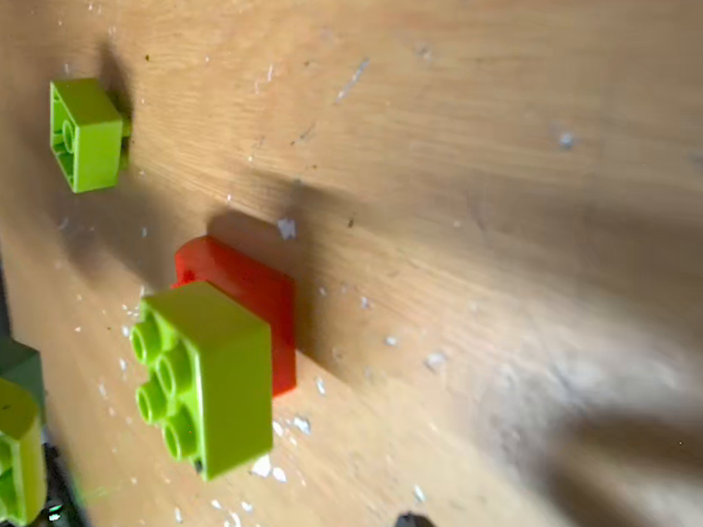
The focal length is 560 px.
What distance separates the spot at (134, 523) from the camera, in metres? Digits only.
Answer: 0.32
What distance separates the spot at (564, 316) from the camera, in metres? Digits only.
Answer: 0.10
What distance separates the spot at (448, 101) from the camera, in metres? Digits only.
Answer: 0.10
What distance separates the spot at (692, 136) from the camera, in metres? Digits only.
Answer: 0.08
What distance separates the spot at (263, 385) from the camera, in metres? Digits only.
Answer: 0.13
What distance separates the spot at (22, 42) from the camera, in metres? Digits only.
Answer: 0.31
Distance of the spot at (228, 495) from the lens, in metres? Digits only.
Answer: 0.20
